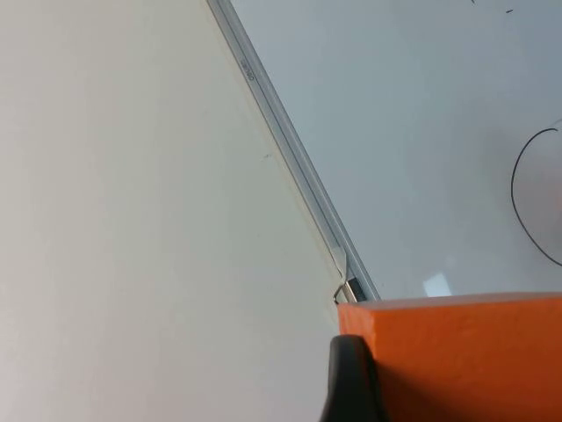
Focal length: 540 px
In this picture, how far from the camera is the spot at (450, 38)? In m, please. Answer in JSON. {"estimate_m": 0.482}
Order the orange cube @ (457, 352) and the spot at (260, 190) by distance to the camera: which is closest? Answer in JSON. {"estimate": "orange cube @ (457, 352)"}
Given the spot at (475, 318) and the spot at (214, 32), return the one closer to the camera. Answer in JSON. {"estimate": "spot at (475, 318)"}
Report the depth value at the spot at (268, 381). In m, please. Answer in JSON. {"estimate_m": 0.375}
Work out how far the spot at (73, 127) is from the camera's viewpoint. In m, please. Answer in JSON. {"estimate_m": 0.446}
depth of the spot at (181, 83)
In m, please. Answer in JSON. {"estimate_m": 0.466}
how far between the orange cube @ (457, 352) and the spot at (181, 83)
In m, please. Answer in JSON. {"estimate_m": 0.408}
